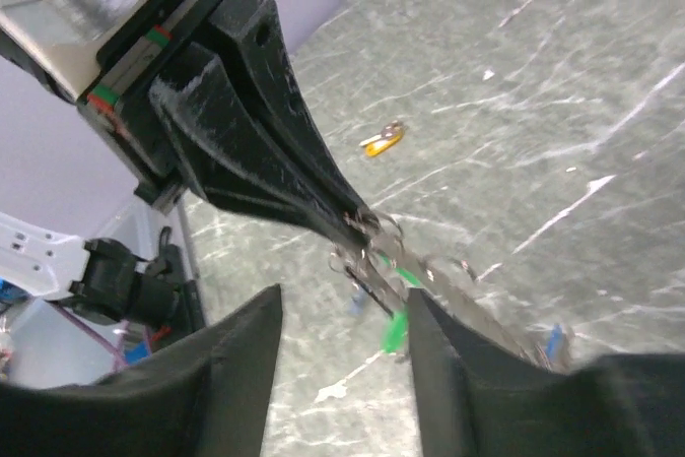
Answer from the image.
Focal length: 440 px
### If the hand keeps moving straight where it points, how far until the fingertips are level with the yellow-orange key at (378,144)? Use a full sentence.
The gripper's remaining advance to be level with the yellow-orange key at (378,144) is 333 mm.

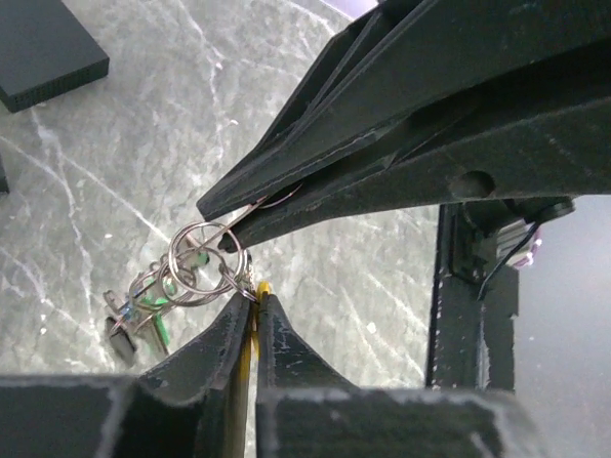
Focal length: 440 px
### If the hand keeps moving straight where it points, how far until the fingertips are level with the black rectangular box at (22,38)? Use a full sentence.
The gripper's remaining advance to be level with the black rectangular box at (22,38) is 309 mm.

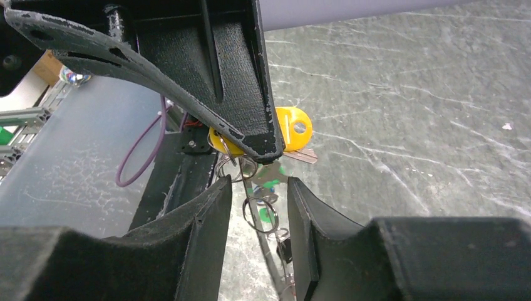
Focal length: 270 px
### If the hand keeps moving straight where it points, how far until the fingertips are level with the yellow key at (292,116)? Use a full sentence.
The gripper's remaining advance to be level with the yellow key at (292,116) is 15 mm.

